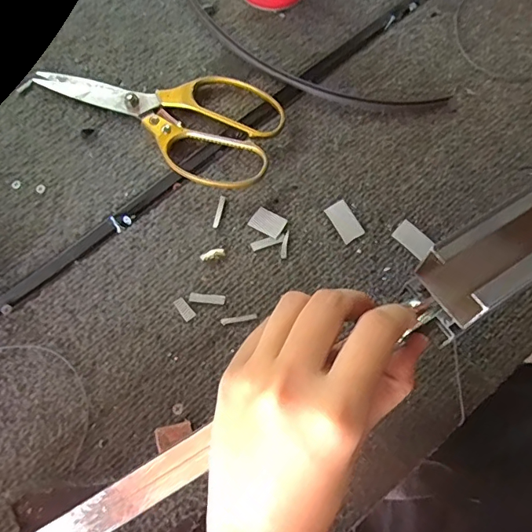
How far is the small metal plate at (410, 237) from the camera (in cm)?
33.8
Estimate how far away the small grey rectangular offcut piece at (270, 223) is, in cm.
33.9
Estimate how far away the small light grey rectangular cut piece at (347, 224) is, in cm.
34.1
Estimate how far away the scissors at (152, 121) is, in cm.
35.5
